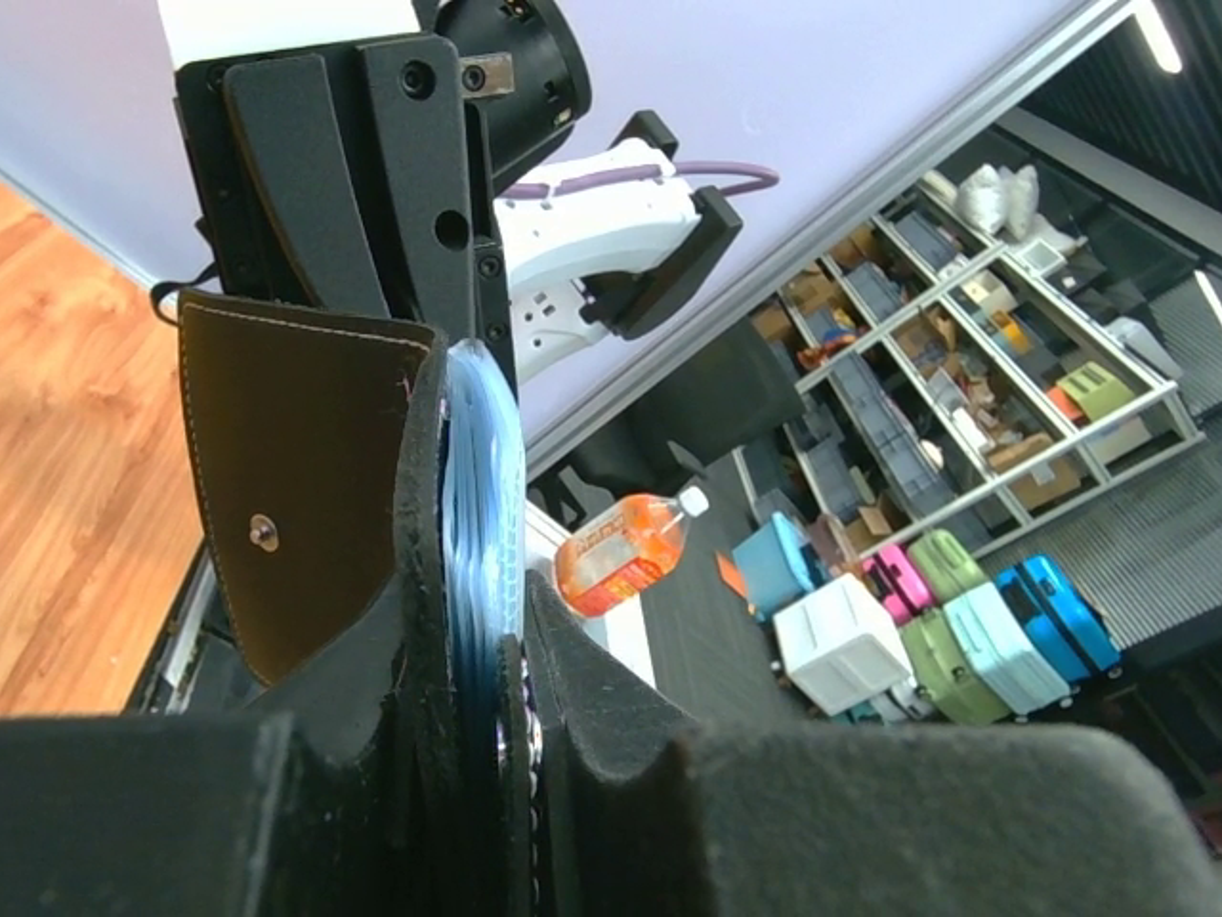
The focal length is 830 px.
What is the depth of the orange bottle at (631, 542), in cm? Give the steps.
Physical size ≈ 9.6 cm
Edges: (609, 510), (656, 580)
Size in pixels = √((656 - 609)² + (580 - 510)²) = 84 px
Distance = focal length · physical size / size in pixels = 830 · 9.6 / 84 = 94.9 cm
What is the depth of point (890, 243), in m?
5.618
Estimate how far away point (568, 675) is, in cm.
8.9
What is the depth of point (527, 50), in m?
0.259
